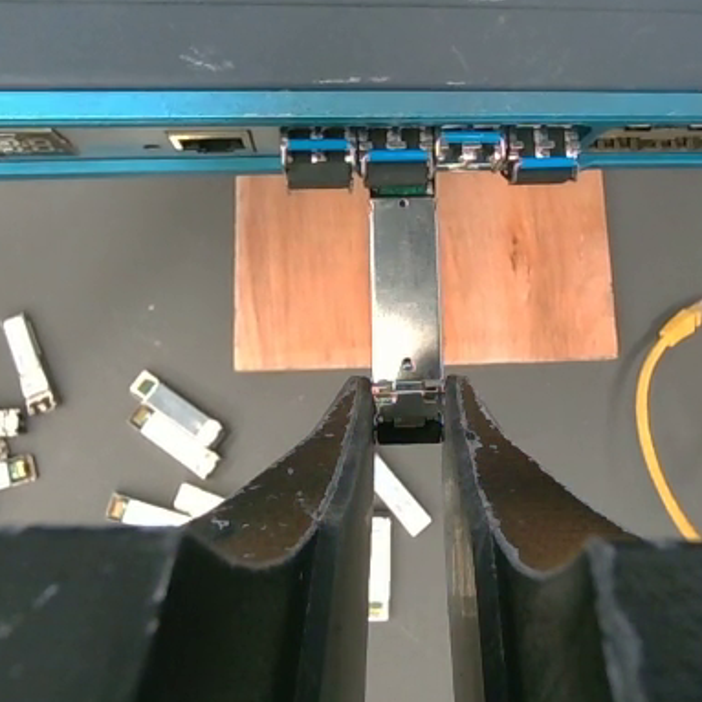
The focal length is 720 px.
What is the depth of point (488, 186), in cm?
43.4
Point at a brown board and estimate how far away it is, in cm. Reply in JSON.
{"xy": [526, 286], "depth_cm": 42.5}
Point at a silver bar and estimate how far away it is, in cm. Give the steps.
Location: (404, 231)
Edges: (404, 199), (408, 426)
Size in the image = sqrt((408 - 404)**2 + (426 - 199)**2) = 227 px
Real size ~ 4.3 cm
Distance = focal length * real size / size in the image = 720 * 4.3 / 227 = 13.6 cm
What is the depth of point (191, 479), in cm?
39.4
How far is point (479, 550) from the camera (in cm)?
6.8
